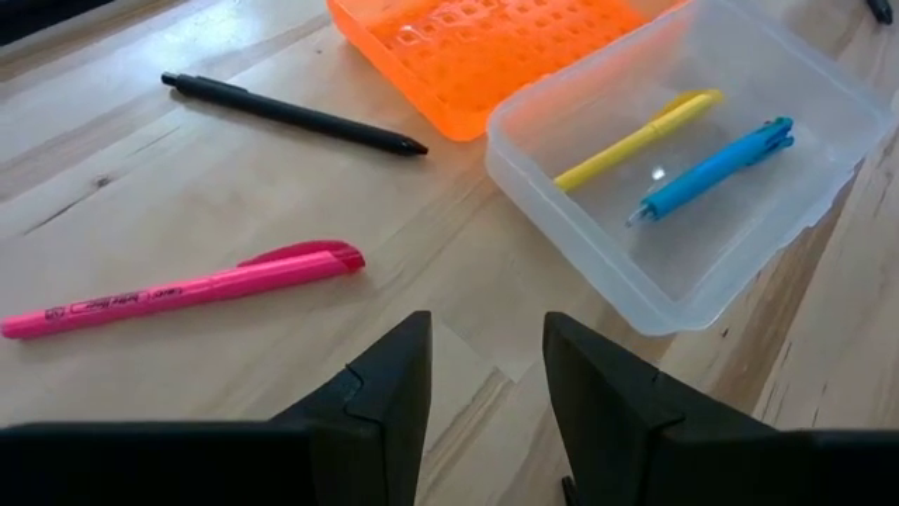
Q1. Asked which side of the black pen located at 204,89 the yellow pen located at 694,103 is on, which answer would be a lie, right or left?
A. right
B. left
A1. B. left

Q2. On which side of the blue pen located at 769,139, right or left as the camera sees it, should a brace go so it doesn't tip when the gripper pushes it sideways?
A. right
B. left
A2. A. right

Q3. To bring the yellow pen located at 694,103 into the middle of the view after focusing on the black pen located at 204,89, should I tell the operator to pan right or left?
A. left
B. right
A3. B. right

